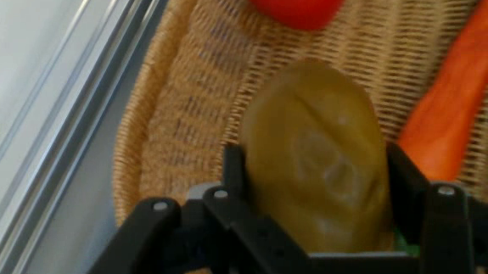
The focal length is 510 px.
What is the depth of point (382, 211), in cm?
15.3
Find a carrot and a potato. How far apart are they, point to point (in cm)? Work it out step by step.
Carrot: at (450, 113), depth ≈ 30.7 cm
Potato: at (318, 154), depth ≈ 15.4 cm
Difference in the image plane ≈ 10.8 cm
Depth difference = 30.7 − 15.4 = 15.3 cm
Total distance = √(difference in the image plane² + depth difference²) = √(10.8² + 15.3²) = 18.7 cm
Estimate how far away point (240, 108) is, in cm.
37.8
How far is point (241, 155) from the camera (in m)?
0.174
